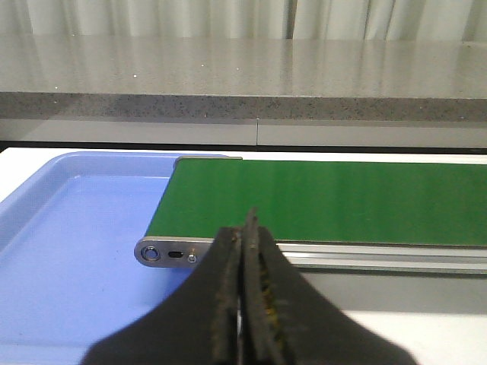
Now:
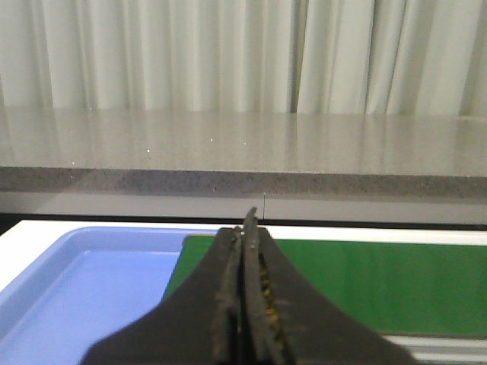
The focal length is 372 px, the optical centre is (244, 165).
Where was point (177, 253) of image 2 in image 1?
[167, 178]
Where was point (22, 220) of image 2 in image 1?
[9, 148]
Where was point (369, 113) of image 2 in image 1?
[368, 39]
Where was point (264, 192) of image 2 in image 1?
[257, 117]
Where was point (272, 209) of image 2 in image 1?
[266, 135]
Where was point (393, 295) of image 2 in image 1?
[384, 209]
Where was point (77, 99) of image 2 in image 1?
[59, 24]
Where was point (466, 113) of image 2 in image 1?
[469, 39]
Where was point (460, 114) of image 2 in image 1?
[463, 40]
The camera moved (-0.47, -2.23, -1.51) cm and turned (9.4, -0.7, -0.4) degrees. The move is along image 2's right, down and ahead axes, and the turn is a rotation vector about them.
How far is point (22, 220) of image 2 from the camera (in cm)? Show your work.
Same point in image 1: (9, 148)
Lens distortion: small
Without the rotation = (9, 148) rotated by (-9.4, 0.7, 0.4) degrees = (14, 208)
Parallax in y = 208 - 220 = -12 px
Pixels from centre = 208 - 165 = 43 px
Depth = (focal length * move down - pixels from centre * move ahead) / parallax = (372 * (-2.23) - 43 * (-1.51)) / (-12) = (-829.56 - (-64.93)) / (-12) = -764.63 / (-12) = 63.7 cm
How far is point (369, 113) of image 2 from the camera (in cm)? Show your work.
Same point in image 1: (368, 39)
Lens distortion: small
Without the rotation = (368, 39) rotated by (-9.4, 0.7, 0.4) degrees = (369, 104)
Parallax in y = 104 - 113 = -9 px, too small to triangulate
Depth by eye ≈ 117.9 cm
